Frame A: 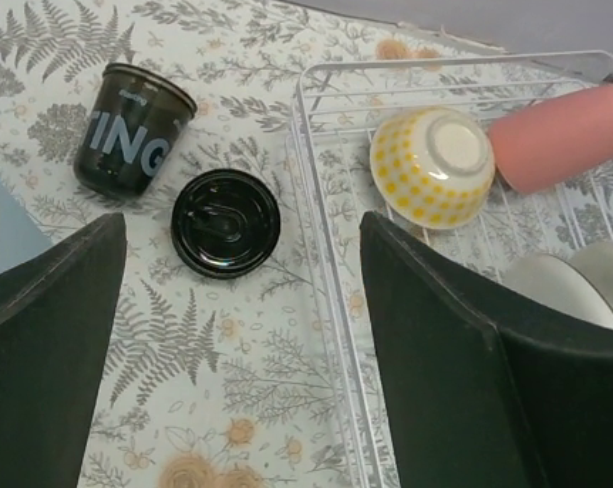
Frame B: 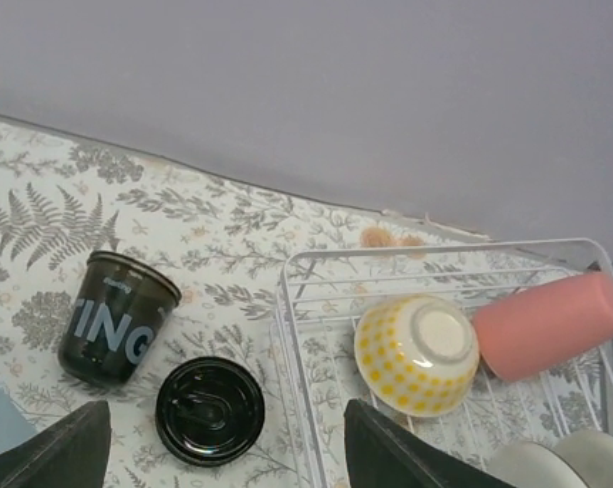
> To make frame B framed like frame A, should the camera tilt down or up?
Down
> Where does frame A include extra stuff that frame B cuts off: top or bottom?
Bottom
